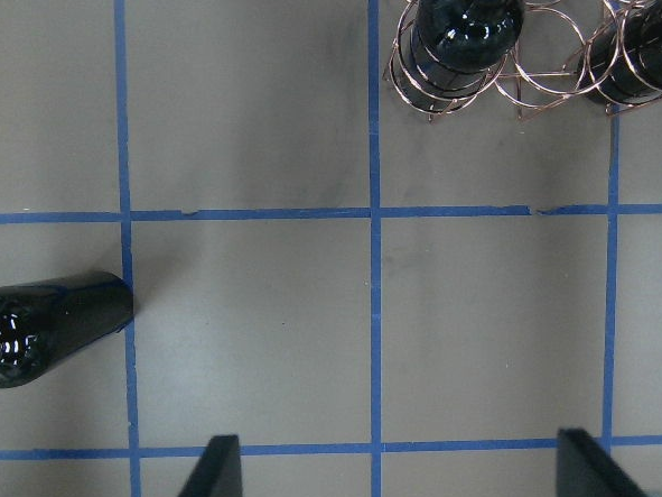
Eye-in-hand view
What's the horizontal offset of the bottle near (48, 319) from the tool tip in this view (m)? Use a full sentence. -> I need to move sideways to line up with the bottle near (48, 319), and the move is 0.234 m to the left.
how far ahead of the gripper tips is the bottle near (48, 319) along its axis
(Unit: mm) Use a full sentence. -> Along the gripper's pointing direction, the bottle near (48, 319) lies ahead of the fingertips by 212 mm.
